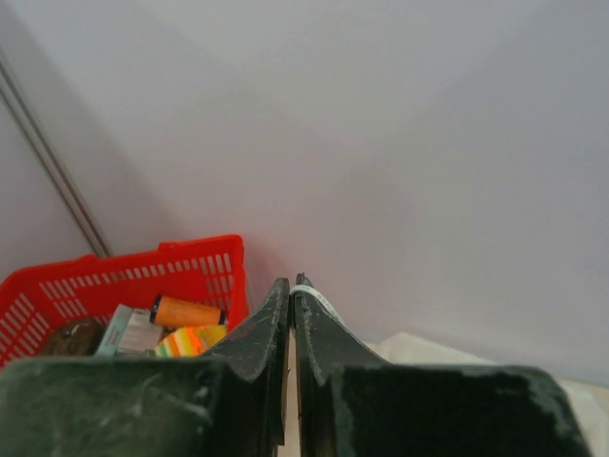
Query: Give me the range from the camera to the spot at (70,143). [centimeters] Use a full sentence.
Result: The camera is separated from the spot at (70,143) by 74.5 centimetres.
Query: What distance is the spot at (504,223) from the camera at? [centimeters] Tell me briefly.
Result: The depth of the spot at (504,223) is 53.7 centimetres.
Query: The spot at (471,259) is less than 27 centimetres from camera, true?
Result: no
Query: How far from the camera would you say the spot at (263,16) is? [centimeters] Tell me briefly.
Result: The scene depth at the spot at (263,16) is 49.2 centimetres.
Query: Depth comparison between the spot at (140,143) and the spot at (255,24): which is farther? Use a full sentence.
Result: In terms of distance to the camera, between the spot at (140,143) and the spot at (255,24) the larger belongs to the spot at (140,143).
